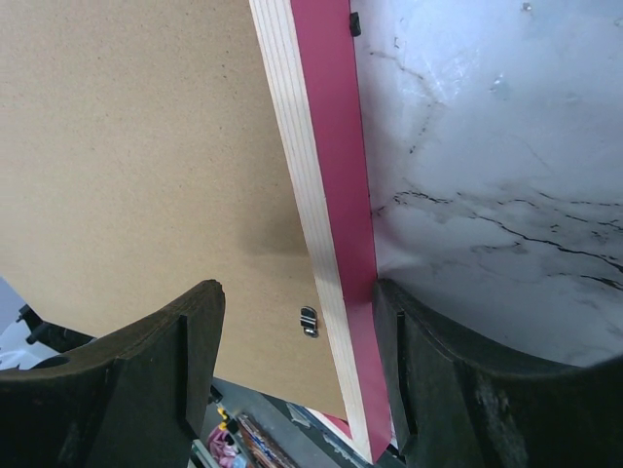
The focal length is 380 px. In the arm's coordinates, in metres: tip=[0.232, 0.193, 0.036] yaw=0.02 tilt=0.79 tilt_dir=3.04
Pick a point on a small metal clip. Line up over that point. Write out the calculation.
Small metal clip: pixel (308, 314)
Where the gripper would land: (311, 276)
Offset right in the picture ~ -0.002 m
Offset up in the picture ~ -0.027 m
Picture right, in the arm's axes = (cos(yaw), sin(yaw)) = (cos(0.02), sin(0.02)) = (1.000, 0.020)
Picture up, in the arm's axes = (-sin(yaw), cos(yaw)) = (-0.020, 1.000)
Move = offset right * picture right + offset up * picture up = -0.002 * (1.000, 0.020) + (-0.027) * (-0.020, 1.000) = (-0.001, -0.027) m
New position = tip + move = (0.232, 0.193) + (-0.001, -0.027) = (0.231, 0.166) m
Length of the move = sqrt((-0.001)**2 + (-0.027)**2) = 0.027 m
Lined up to begin with (within 0.02 m)? 0.027 >= 0.02, so no
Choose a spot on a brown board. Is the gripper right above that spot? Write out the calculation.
Brown board: pixel (148, 185)
Where the gripper would land: (311, 276)
Offset right in the picture ~ -0.085 m
Offset up in the picture ~ 0.013 m
Picture right, in the arm's axes = (cos(yaw), sin(yaw)) = (cos(0.02), sin(0.02)) = (1.000, 0.020)
Picture up, in the arm's axes = (-sin(yaw), cos(yaw)) = (-0.020, 1.000)
Move = offset right * picture right + offset up * picture up = -0.085 * (1.000, 0.020) + 0.013 * (-0.020, 1.000) = (-0.085, 0.011) m
New position = tip + move = (0.232, 0.193) + (-0.085, 0.011) = (0.147, 0.204) m
Length of the move = sqrt((-0.085)**2 + 0.011**2) = 0.086 m
Lined up (within 0.02 m)? 0.086 >= 0.02, so no
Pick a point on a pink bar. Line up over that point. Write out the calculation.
Pink bar: pixel (321, 19)
Where the gripper would land: (311, 276)
Offset right in the picture ~ 0.000 m
Offset up in the picture ~ 0.092 m
Picture right, in the arm's axes = (cos(yaw), sin(yaw)) = (cos(0.02), sin(0.02)) = (1.000, 0.020)
Picture up, in the arm's axes = (-sin(yaw), cos(yaw)) = (-0.020, 1.000)
Move = offset right * picture right + offset up * picture up = 0.000 * (1.000, 0.020) + 0.092 * (-0.020, 1.000) = (-0.002, 0.092) m
New position = tip + move = (0.232, 0.193) + (-0.002, 0.092) = (0.230, 0.285) m
Length of the move = sqrt((-0.002)**2 + 0.092**2) = 0.092 m
Lined up to begin with (within 0.02 m)? 0.092 >= 0.02, so no
